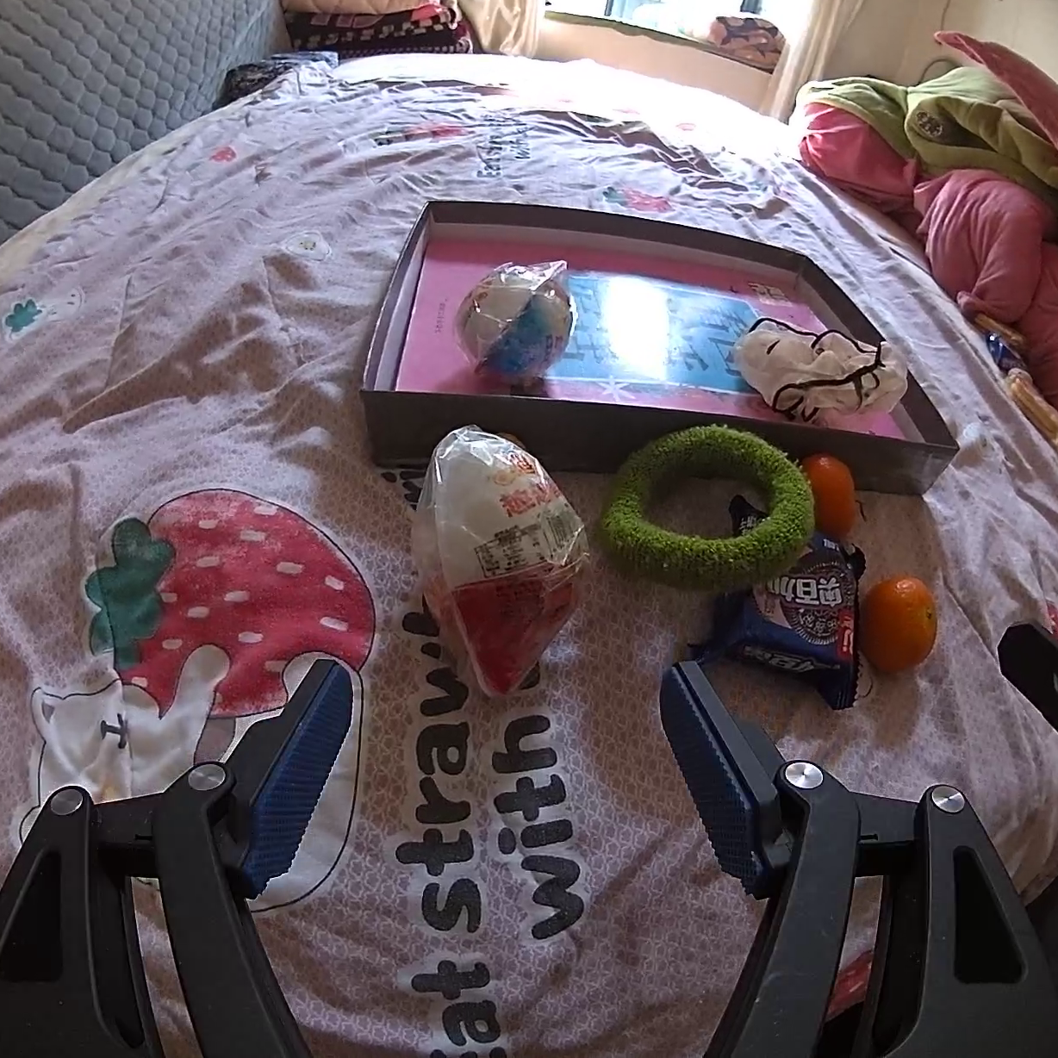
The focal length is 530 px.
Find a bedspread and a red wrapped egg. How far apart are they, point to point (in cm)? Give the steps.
Bedspread: at (174, 351), depth ≈ 23.8 cm
Red wrapped egg: at (498, 562), depth ≈ 14.2 cm
Difference across the image ≈ 21.0 cm
Depth difference = 23.8 − 14.2 = 9.6 cm
Total distance = √(difference across the image² + depth difference²) = √(21.0² + 9.6²) = 23.1 cm
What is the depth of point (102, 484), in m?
0.180
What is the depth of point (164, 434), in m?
0.215
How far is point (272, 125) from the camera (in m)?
0.496
